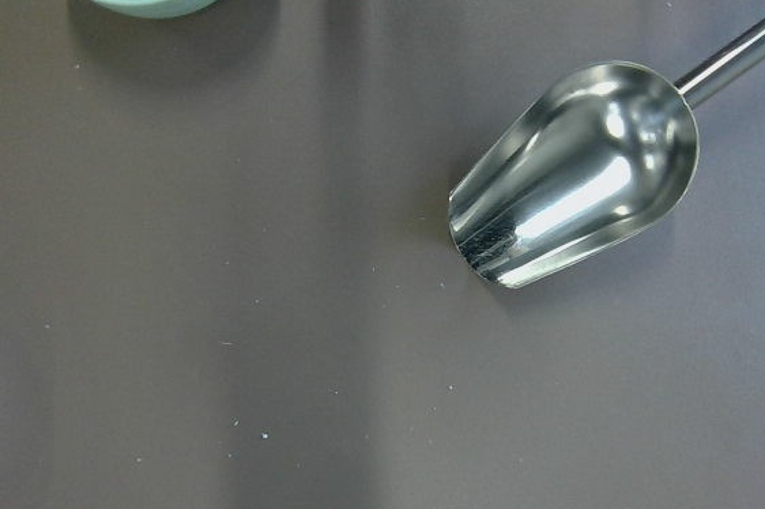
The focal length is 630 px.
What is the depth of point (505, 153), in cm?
36.7
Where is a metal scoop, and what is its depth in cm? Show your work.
Position in the image: (577, 172)
Endpoints: (606, 63), (687, 185)
Apparent span = sqrt((687 - 606)^2 + (185 - 63)^2) = 146 px
True span: about 8.1 cm
Depth = focal length * true span / apparent span = 630 * 8.1 / 146 = 35.0 cm
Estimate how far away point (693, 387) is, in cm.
38.1
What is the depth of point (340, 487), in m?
0.38
